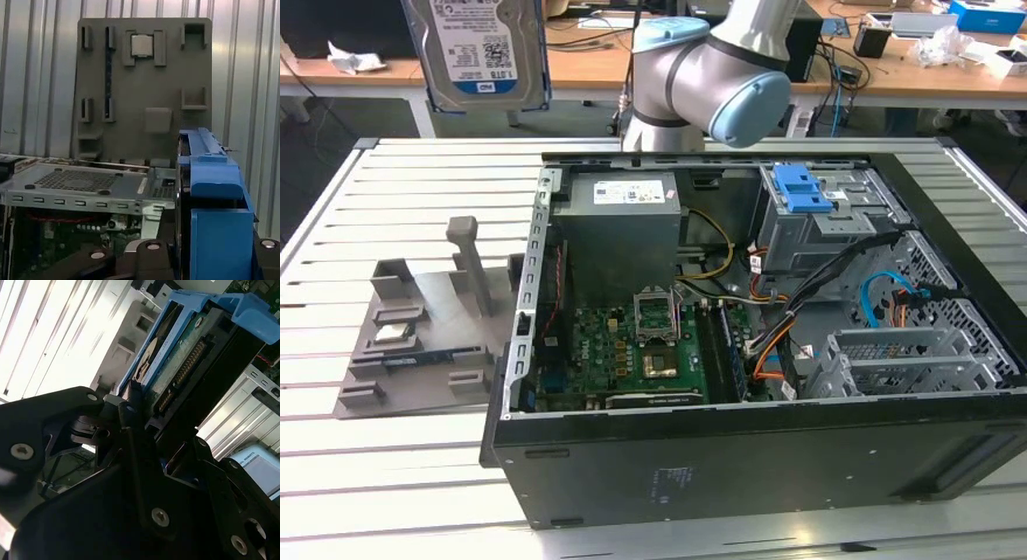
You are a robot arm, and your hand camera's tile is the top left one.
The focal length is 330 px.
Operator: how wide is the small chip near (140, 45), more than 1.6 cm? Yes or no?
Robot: Yes
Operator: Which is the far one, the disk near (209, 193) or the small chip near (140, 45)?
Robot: The small chip
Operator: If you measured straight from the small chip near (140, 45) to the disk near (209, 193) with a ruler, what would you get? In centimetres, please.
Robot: 40.7 cm
